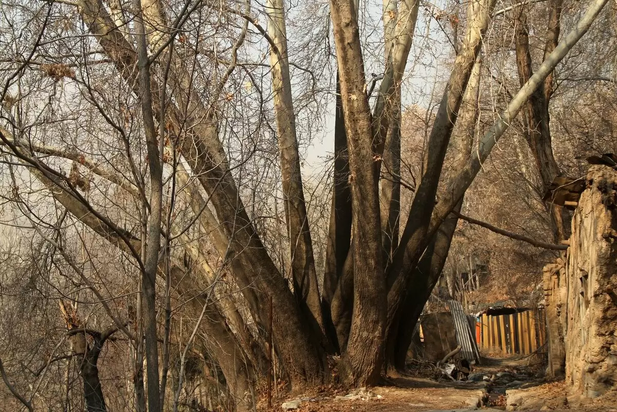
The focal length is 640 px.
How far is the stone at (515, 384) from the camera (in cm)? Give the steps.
Opposite edges: (506, 385), (523, 382)
Physical size: about 33.1 cm
Size in the image = sqrt((523 - 506)^2 + (385 - 382)^2) = 17 px
Distance from the camera = focal length * physical size / size in the image = 640 * 33.1 / 17 = 1246.1 cm
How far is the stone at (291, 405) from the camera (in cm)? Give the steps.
Opposite edges: (281, 407), (301, 402)
Physical size: about 25.1 cm
Size in the image = sqrt((301 - 281)^2 + (407 - 402)^2) = 21 px
Distance from the camera = focal length * physical size / size in the image = 640 * 25.1 / 21 = 765.0 cm
